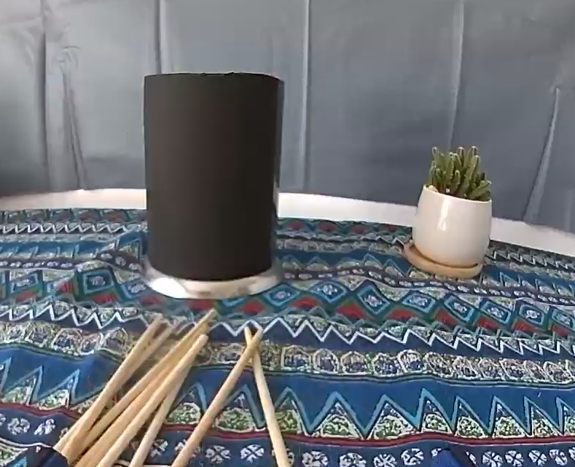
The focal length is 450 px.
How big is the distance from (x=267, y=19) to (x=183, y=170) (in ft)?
1.208

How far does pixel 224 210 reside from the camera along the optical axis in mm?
320

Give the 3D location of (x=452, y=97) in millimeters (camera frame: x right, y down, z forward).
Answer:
(230, -197, 580)

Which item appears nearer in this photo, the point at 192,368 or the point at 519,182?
the point at 192,368

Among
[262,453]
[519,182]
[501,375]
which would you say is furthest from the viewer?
[519,182]

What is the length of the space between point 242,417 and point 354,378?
0.071m

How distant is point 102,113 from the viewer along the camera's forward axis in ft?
2.050

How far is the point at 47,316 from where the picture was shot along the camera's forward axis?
11.00 inches

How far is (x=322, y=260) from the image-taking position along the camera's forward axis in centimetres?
42.0

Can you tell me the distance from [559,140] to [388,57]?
11.10 inches

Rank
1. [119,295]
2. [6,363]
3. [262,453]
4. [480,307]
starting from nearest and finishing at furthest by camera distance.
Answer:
[262,453] < [6,363] < [119,295] < [480,307]

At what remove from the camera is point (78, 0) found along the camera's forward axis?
1.880ft

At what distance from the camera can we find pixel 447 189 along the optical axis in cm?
41.8

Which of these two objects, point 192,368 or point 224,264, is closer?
point 192,368

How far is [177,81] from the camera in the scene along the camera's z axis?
0.290 metres

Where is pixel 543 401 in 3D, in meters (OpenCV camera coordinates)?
(0.159, 0.092, 0.227)

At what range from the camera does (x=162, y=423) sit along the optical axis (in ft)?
0.628

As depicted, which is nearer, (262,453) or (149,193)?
(262,453)

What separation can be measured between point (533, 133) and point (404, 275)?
1.209 feet

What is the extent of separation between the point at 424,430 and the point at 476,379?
0.226 feet

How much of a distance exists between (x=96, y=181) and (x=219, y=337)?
1.598ft

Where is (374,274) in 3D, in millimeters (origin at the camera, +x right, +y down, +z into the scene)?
(75, 33, 381)

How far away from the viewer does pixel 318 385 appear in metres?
0.233
